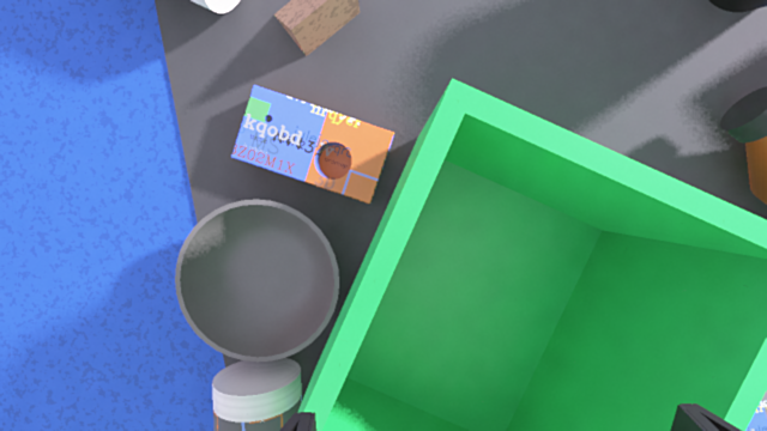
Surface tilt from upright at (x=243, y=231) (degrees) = 54
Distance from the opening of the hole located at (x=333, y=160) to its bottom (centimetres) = 1.7
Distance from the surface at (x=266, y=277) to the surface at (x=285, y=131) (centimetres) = 9.8
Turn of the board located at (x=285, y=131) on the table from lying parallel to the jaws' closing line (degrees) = 19
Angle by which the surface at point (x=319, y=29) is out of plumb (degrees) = 0
